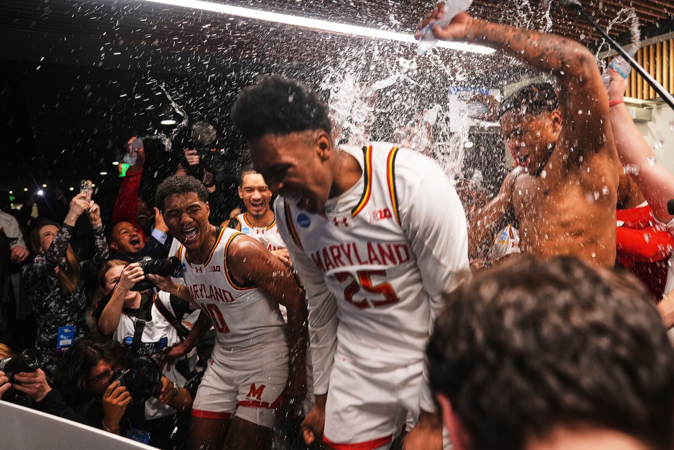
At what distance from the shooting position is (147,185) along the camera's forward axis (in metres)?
6.52

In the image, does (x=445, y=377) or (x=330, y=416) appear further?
(x=330, y=416)

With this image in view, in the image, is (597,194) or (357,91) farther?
(357,91)

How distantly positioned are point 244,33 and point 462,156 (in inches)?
112

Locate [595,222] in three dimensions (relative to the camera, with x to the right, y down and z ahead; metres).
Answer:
(1.07, -0.01, 2.26)

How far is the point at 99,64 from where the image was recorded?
6383 millimetres

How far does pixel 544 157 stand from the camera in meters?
2.44

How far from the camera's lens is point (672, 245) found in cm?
268

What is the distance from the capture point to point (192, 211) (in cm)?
292

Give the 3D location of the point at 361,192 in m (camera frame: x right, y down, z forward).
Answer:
(0.08, -0.10, 1.72)

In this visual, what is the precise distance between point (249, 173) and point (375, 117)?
1571 millimetres

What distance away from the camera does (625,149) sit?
7.98 feet

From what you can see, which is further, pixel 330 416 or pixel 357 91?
pixel 357 91

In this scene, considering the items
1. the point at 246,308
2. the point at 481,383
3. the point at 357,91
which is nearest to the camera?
the point at 481,383

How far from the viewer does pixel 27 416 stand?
1594 mm

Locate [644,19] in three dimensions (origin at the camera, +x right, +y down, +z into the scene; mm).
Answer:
(3107, -2074, 5504)

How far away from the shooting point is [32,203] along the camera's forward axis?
20.6 ft

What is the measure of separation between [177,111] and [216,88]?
1.93 feet

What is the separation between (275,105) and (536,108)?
52.0 inches

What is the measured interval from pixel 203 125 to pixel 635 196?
478cm

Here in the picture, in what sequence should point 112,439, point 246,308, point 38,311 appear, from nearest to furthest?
point 112,439, point 246,308, point 38,311

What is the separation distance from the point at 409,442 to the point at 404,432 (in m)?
0.26

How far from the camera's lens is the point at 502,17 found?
539 centimetres
